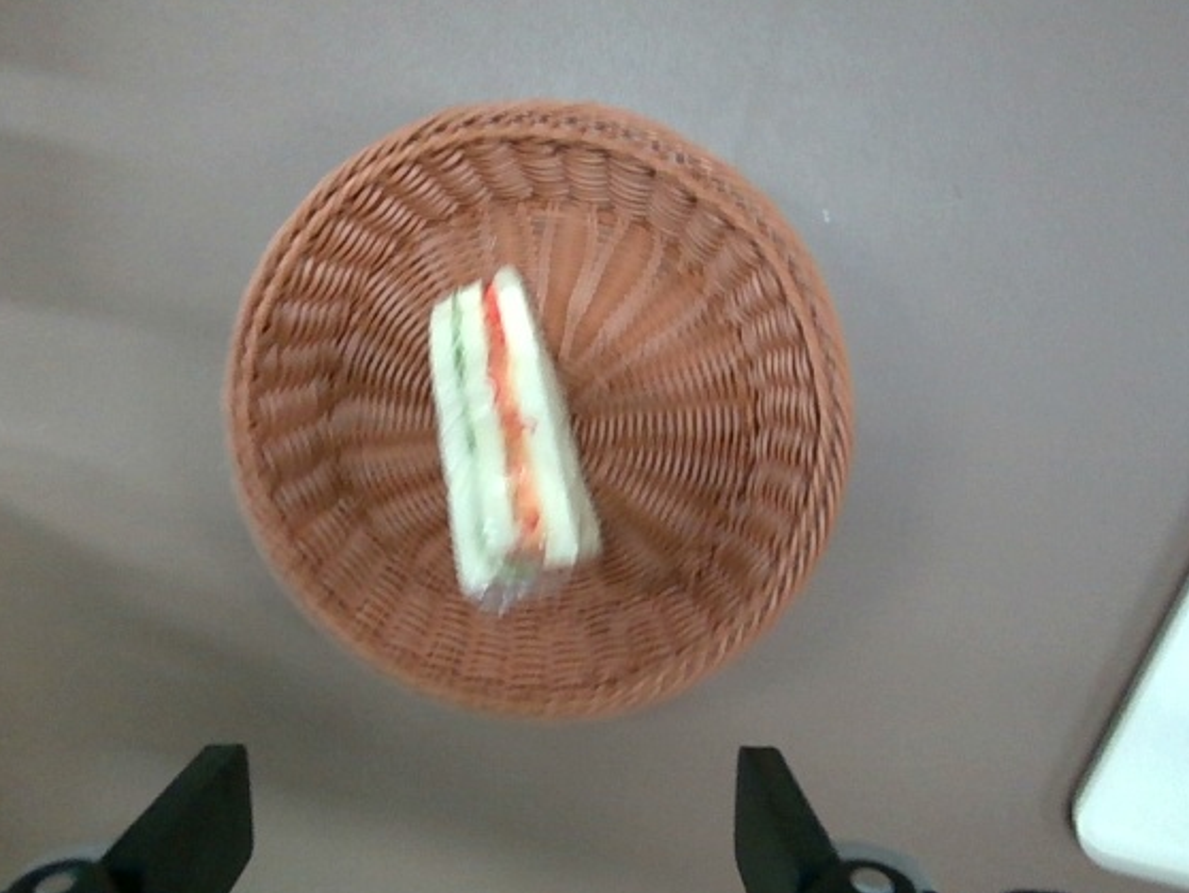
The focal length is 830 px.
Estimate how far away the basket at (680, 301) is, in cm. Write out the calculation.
Real size ≈ 28.7 cm
Edges: (229, 410), (849, 410)
Size in the image = 849 − 229 = 620 px
Depth = focal length × real size ÷ size in the image = 830 × 28.7 ÷ 620 = 38.4 cm
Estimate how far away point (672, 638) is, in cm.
42.5
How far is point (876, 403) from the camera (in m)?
0.42
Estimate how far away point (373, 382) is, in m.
0.43
